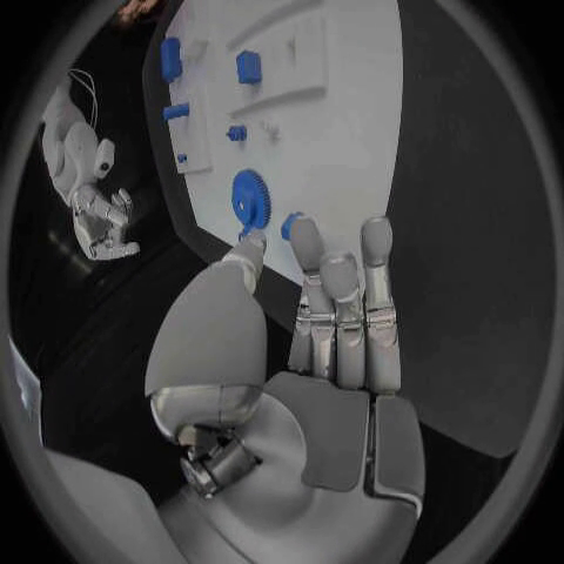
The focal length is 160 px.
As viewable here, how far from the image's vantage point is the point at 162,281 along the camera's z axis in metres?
0.826

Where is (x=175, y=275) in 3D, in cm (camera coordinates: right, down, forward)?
(-67.6, -3.4, 85.6)

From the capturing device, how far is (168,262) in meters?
0.962

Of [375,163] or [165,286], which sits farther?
[165,286]

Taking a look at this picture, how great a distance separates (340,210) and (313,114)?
0.068 m

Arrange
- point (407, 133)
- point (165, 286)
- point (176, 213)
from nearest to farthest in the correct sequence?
point (407, 133) → point (176, 213) → point (165, 286)

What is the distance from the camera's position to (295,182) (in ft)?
0.454

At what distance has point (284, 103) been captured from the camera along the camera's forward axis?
4.02 inches

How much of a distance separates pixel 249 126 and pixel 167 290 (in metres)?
0.913

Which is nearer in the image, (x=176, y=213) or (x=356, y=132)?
(x=356, y=132)

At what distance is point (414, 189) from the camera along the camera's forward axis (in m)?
0.082

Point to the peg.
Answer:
(287, 227)

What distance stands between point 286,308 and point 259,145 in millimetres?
189

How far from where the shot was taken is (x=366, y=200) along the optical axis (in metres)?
0.108

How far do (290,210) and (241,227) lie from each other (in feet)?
0.335

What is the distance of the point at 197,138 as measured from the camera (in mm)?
175

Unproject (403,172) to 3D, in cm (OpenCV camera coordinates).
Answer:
(8.2, -6.1, 8.1)

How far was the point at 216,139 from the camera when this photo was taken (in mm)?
168
